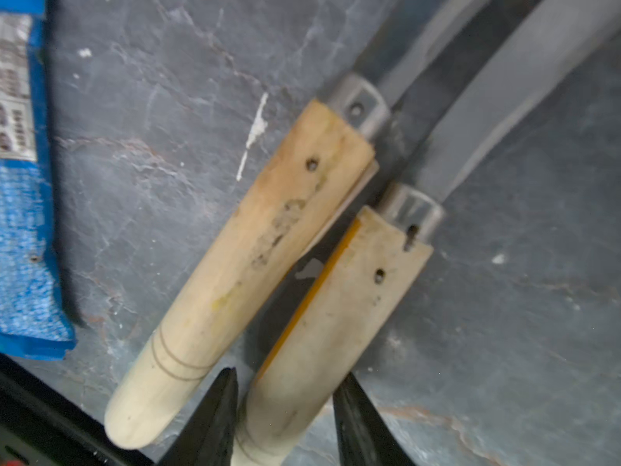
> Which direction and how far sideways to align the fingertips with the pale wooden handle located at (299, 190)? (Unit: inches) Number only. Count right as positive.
+0.1
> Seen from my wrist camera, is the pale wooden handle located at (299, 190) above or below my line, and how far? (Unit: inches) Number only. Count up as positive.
+2.7
